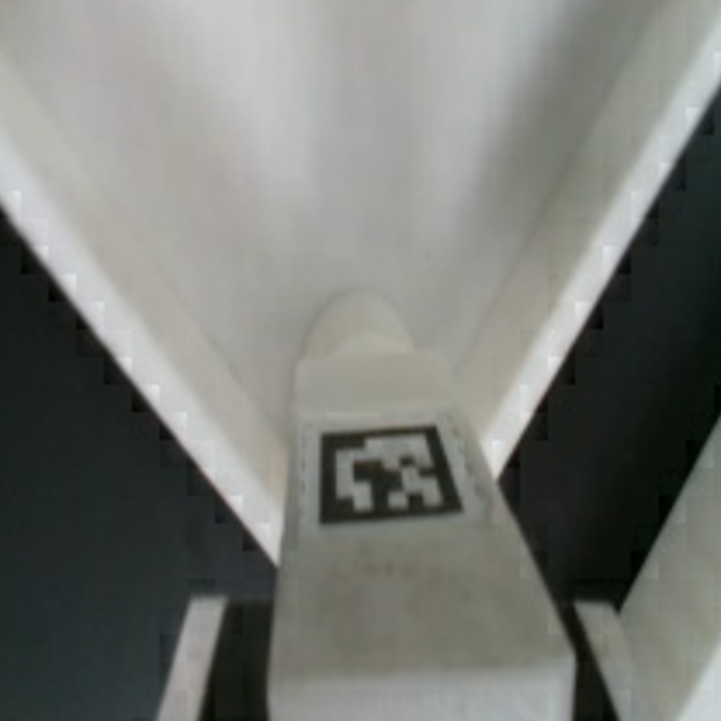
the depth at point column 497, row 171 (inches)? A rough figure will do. 6 in
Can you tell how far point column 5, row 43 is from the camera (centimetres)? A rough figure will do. 13 cm
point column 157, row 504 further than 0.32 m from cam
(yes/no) no
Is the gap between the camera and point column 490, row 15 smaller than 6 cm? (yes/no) no
